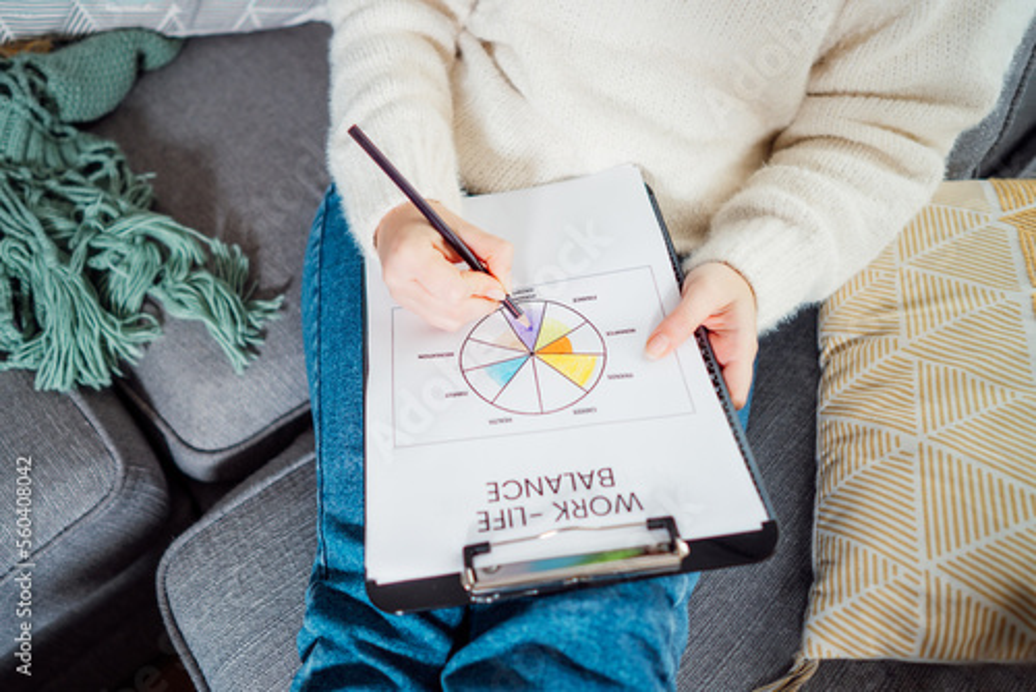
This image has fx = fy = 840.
In camera coordinates, the metal clipboard clip has a depth of 0.443m.
With the pencil at 429,214 set to zero depth, the sofa seat cushion at 245,199 sits at 0.313m.
Looking through the camera, the black clipboard is about 0.442m away.
Point 1012,485 is at a depth of 0.555m.
In camera coordinates, point 726,519 has a depth of 0.453m.
